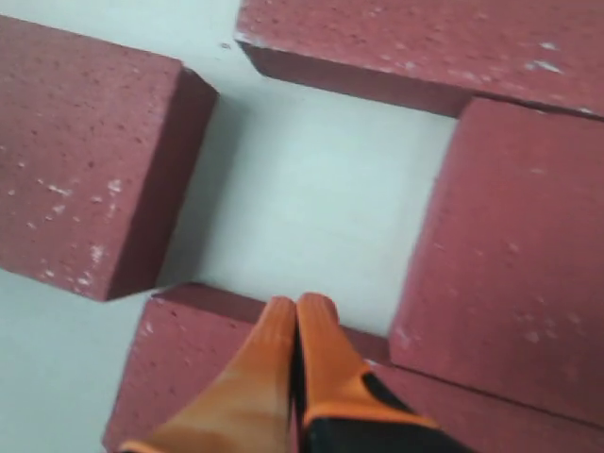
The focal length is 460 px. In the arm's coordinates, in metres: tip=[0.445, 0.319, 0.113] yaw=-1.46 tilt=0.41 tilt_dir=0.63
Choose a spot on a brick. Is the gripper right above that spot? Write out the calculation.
Brick: at (104, 120)
Going straight down, the gripper lands at: (346, 267)
Gap right in the image ≈ -0.112 m
Gap up in the image ≈ 0.072 m
Image right, in the arm's axes = (cos(yaw), sin(yaw)) = (cos(-1.46), sin(-1.46)) = (0.111, -0.994)
Image up, in the arm's axes = (-sin(yaw), cos(yaw)) = (0.994, 0.111)
Move = gap right × image right + gap up × image up = -0.112 × (0.111, -0.994) + 0.072 × (0.994, 0.111) = (0.059, 0.119) m
Goal = tip + move = (0.445, 0.319) + (0.059, 0.119) = (0.504, 0.438) m
Length of the move = √(0.059² + 0.119²) = 0.133 m
Lined up (within 0.02 m)? 0.133 ≥ 0.02, so no
